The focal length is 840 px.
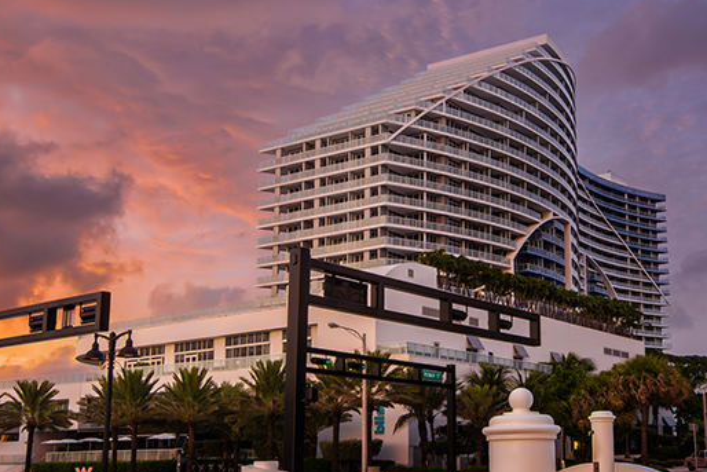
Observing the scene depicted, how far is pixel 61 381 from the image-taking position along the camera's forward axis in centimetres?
7783

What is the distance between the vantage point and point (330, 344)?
209 feet

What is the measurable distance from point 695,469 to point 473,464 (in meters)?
12.6

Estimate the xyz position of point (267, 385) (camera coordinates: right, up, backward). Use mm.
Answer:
(-4799, -8391, -46832)

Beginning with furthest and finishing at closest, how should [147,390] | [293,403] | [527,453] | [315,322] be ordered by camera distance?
[315,322], [147,390], [293,403], [527,453]

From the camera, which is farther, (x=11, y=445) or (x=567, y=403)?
(x=11, y=445)

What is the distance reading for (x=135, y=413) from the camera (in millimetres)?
48920

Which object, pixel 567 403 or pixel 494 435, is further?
pixel 567 403

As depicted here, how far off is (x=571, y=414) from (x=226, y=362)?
91.4 feet

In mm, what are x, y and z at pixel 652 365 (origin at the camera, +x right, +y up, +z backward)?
(19692, -8524, -54660)

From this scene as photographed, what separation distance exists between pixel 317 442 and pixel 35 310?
34794 millimetres

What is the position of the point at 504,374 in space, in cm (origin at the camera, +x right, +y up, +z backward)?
(1011, -934, -5591)

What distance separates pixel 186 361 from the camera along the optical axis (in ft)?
256

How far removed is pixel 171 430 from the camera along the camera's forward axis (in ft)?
176

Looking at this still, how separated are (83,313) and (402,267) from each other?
5383cm

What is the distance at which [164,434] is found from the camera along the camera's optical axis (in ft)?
178

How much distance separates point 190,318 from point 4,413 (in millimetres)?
24797

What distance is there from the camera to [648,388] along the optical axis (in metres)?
52.4

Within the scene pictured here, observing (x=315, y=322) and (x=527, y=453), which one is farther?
(x=315, y=322)

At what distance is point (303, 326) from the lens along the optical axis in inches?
750

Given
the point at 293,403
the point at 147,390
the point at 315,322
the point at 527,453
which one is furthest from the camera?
the point at 315,322

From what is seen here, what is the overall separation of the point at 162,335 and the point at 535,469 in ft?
232

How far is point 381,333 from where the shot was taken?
6161 centimetres
